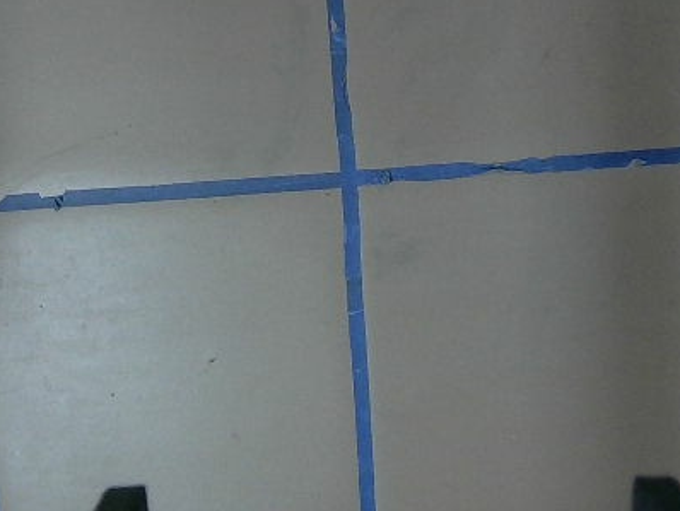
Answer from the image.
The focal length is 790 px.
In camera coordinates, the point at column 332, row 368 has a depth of 0.513 meters.
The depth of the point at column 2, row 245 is 0.491 meters.
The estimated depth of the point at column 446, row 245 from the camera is 0.499 meters.
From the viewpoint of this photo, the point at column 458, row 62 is 0.477 meters away.
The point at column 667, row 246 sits 0.503 meters from the camera.
